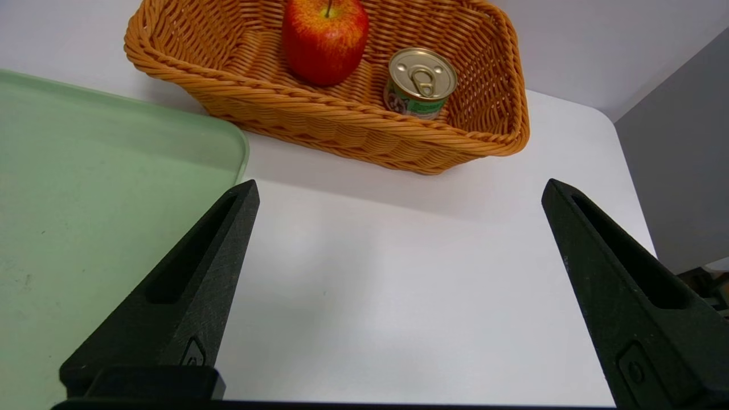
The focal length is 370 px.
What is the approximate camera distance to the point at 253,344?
247mm

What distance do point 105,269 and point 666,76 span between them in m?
0.59

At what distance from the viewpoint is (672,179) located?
2.092 feet

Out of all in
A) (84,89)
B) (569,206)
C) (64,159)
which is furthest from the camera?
(84,89)

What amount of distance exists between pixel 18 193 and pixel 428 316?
12.15 inches

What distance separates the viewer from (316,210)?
0.31 meters

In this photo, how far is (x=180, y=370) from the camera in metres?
0.06

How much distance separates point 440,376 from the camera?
26.3cm

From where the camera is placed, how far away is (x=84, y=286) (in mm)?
239

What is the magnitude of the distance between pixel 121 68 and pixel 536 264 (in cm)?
41.9

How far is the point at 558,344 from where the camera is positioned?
0.30m

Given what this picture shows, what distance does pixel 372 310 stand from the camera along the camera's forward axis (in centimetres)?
27.6

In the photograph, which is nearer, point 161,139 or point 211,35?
point 161,139

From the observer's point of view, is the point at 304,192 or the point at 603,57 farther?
the point at 603,57

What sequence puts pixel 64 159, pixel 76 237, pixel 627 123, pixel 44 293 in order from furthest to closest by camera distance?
pixel 627 123
pixel 64 159
pixel 76 237
pixel 44 293

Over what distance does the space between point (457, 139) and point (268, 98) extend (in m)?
0.13

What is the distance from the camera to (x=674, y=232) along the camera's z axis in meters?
0.69

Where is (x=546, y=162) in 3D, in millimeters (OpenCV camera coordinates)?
(195, -50, 401)

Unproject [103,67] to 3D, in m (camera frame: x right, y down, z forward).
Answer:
(-0.240, -0.128, 0.333)

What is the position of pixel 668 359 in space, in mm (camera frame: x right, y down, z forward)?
(52, 26, 64)

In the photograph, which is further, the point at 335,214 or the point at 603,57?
the point at 603,57

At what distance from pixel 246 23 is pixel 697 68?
1.894ft
